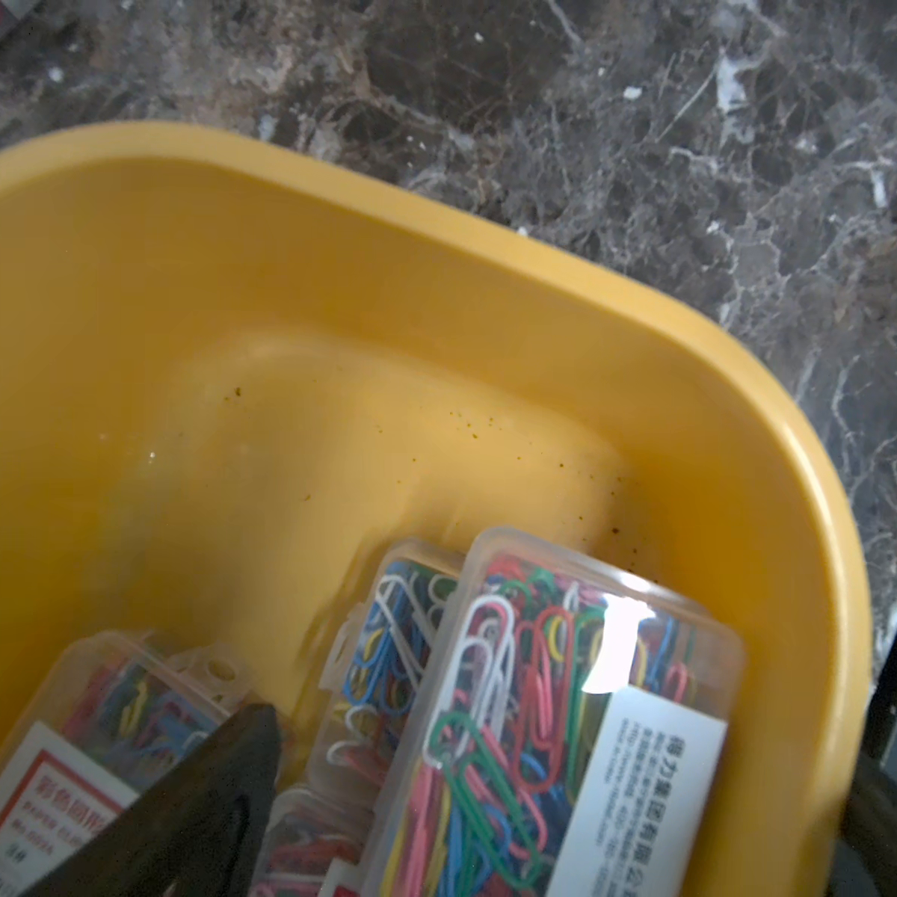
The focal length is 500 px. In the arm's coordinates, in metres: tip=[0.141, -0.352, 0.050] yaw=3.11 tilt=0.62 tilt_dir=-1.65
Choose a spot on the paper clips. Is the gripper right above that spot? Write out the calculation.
Paper clips: at (556, 682)
Where the gripper would land: (522, 731)
Offset right in the image ≈ 0.006 m
Offset up in the image ≈ 0.011 m
Image right, in the arm's axes = (cos(yaw), sin(yaw)) = (cos(3.11), sin(3.11)) = (-1.000, 0.032)
Image up, in the arm's axes = (-sin(yaw), cos(yaw)) = (-0.032, -1.000)
Move = offset right × image right + offset up × image up = 0.006 × (-1.000, 0.032) + 0.011 × (-0.032, -1.000) = (-0.006, -0.011) m
Goal = tip + move = (0.141, -0.352) + (-0.006, -0.011) = (0.135, -0.363) m
Length of the move = √((-0.006)² + (-0.011)²) = 0.013 m
Lined up (within 0.02 m)? 0.013 < 0.02, so yes
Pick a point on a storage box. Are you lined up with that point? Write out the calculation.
Storage box: at (354, 195)
Where the gripper would land: (522, 731)
Offset right in the image ≈ -0.027 m
Offset up in the image ≈ 0.084 m
Image right, in the arm's axes = (cos(yaw), sin(yaw)) = (cos(3.11), sin(3.11)) = (-1.000, 0.032)
Image up, in the arm's axes = (-sin(yaw), cos(yaw)) = (-0.032, -1.000)
Move = offset right × image right + offset up × image up = -0.027 × (-1.000, 0.032) + 0.084 × (-0.032, -1.000) = (0.024, -0.085) m
Goal = tip + move = (0.141, -0.352) + (0.024, -0.085) = (0.165, -0.437) m
Length of the move = √(0.024² + (-0.085)²) = 0.088 m
Lined up (within 0.02 m)? 0.088 ≥ 0.02, so no
